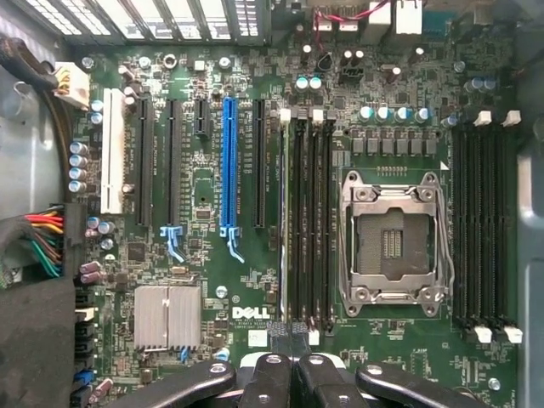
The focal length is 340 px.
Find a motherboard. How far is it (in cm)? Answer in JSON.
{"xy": [307, 182], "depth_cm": 24.0}
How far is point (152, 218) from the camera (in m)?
0.241
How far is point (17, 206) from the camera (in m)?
0.202
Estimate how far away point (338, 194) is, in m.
0.239
